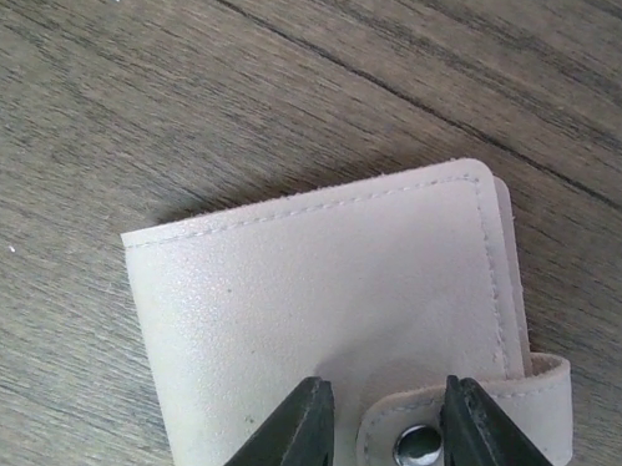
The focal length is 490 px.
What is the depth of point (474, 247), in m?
0.092
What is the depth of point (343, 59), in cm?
10.3
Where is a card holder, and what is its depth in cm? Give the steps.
Position in the image: (374, 285)
Opposite edges: (161, 409), (526, 326)
Apparent span = sqrt((526 - 161)^2 + (409 - 326)^2) = 374 px
Real span: about 7.4 cm
Distance from the camera = focal length * real span / apparent span = 490 * 7.4 / 374 = 9.7 cm
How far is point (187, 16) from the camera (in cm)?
10.1
